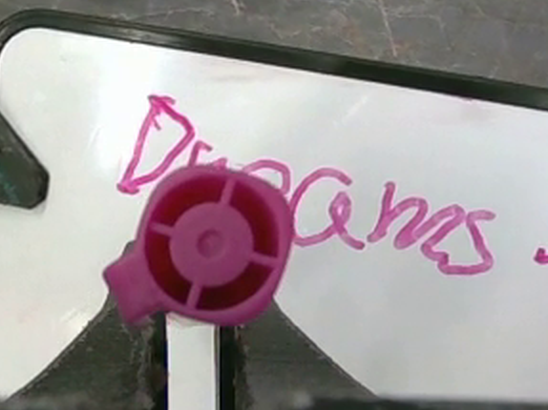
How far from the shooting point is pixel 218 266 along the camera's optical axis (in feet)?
0.262

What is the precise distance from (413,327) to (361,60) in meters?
0.075

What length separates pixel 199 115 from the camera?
0.705 feet

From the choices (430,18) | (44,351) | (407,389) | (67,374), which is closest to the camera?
(67,374)

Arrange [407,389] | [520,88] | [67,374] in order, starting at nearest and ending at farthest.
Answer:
[67,374]
[520,88]
[407,389]

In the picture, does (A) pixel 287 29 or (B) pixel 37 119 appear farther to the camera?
(A) pixel 287 29

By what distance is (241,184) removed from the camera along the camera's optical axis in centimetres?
7.9

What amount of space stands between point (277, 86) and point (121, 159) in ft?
0.173

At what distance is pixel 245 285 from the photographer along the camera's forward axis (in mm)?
81

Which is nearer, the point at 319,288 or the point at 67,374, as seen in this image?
the point at 67,374

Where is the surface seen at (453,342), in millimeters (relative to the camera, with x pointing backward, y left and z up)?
(-213, -49, -38)

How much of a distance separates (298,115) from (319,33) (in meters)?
0.207

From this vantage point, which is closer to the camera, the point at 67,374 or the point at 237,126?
the point at 67,374

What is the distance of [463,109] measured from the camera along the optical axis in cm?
20.0

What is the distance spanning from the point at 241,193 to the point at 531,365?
0.511 feet

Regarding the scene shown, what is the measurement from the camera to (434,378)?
0.708 ft

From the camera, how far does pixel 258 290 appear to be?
0.266ft

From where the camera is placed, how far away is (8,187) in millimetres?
225

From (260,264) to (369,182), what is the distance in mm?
132

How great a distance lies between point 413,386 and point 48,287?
4.57 inches

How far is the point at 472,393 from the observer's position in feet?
0.701

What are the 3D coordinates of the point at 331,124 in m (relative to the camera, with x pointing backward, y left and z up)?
(-0.208, -0.015, 0.022)

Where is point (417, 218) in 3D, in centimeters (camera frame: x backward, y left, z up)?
(-20.8, -3.9, -0.3)
